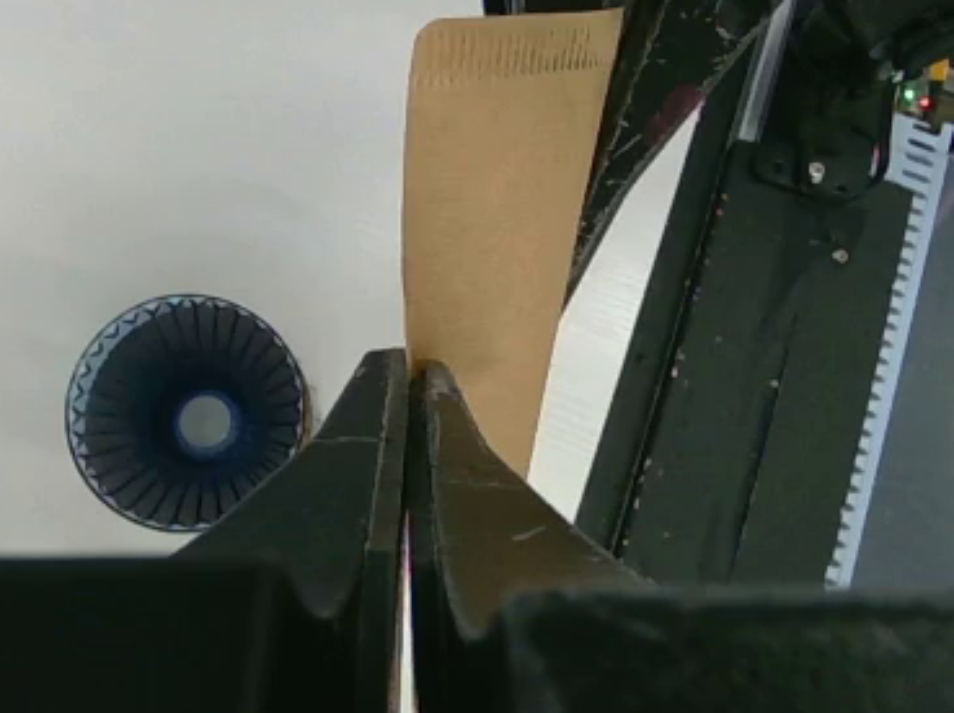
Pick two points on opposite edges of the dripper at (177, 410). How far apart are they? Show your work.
Actual size ≈ 9.4 cm
Opposite edges: (91, 488), (270, 327)
Apparent size = sqrt((270 - 91)^2 + (488 - 327)^2) = 241 px
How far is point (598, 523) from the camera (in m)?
0.564
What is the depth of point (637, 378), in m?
0.583
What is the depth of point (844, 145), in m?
0.609
